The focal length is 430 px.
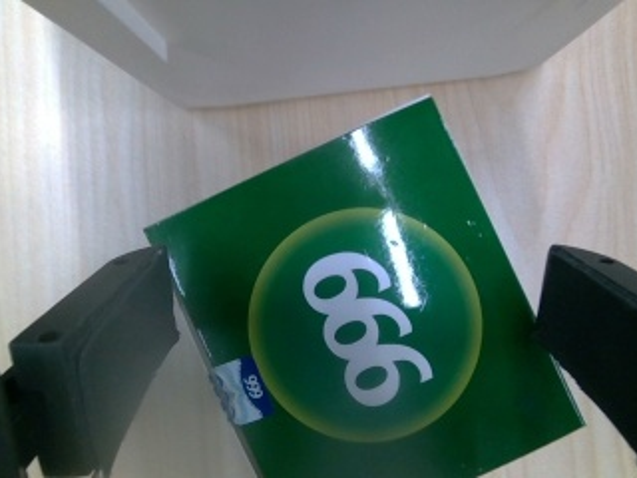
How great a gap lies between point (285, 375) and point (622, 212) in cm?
15.9

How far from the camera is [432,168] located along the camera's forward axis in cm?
10.2

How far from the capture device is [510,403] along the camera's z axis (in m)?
0.086

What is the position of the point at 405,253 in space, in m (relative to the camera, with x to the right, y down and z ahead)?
(0.020, 0.003, 0.102)

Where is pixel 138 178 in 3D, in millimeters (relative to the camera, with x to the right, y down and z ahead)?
(-77, -26, 185)

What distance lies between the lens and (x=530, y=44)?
0.478ft

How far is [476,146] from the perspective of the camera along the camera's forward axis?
17.7 cm

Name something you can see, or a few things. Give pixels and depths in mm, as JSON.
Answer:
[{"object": "box", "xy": [365, 325], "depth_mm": 102}]

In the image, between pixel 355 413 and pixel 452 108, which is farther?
pixel 452 108

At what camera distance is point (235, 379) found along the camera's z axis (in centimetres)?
9.2

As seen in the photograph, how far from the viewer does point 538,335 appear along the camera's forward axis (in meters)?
0.087

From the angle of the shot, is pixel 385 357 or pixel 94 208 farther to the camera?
pixel 94 208

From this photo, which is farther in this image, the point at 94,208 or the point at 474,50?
the point at 94,208

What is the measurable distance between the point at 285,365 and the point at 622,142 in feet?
0.549

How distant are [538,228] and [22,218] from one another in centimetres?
21.9

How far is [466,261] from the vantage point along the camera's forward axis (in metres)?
0.102

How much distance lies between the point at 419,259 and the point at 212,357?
2.04 inches

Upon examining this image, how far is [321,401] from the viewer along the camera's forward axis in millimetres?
87
